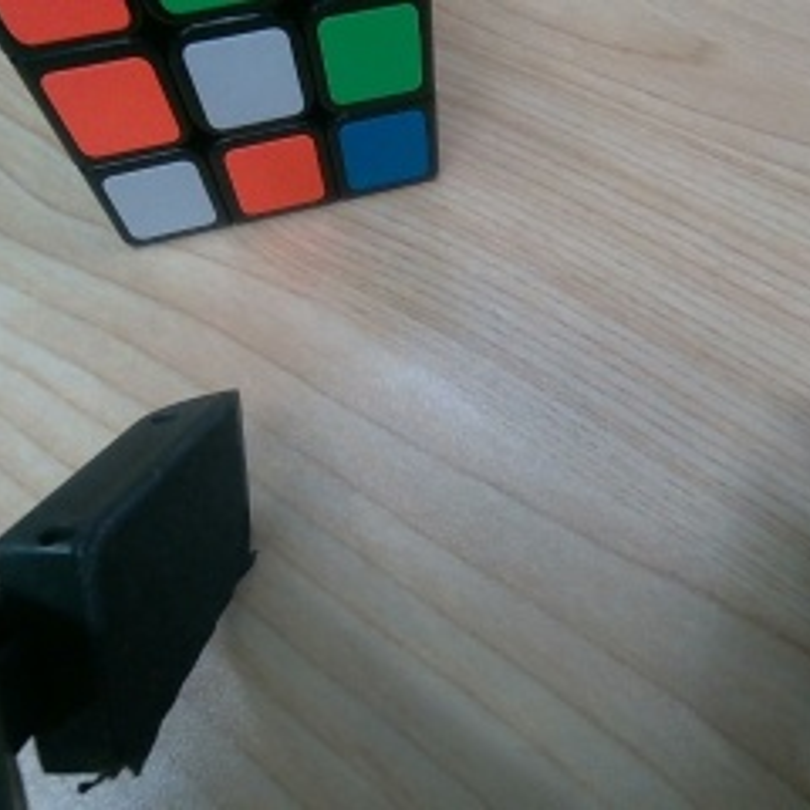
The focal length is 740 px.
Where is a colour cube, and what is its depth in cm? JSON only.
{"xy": [241, 109], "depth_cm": 10.7}
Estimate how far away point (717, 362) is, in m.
0.114
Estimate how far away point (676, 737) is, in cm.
8.9
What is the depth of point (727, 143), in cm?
13.6
